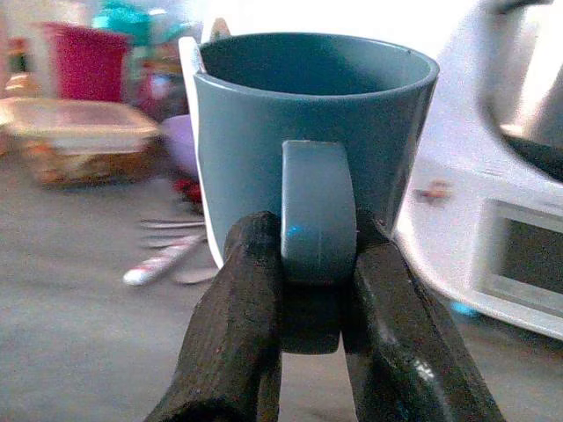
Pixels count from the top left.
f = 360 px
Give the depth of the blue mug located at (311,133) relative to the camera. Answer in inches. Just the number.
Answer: 3.3
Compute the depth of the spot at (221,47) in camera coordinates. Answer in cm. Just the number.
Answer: 13.0
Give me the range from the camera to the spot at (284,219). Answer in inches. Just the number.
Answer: 2.8
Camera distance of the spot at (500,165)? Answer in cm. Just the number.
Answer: 30.1
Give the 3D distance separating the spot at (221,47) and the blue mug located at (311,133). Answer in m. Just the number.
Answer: 0.068
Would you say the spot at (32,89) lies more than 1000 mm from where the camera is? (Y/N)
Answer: N
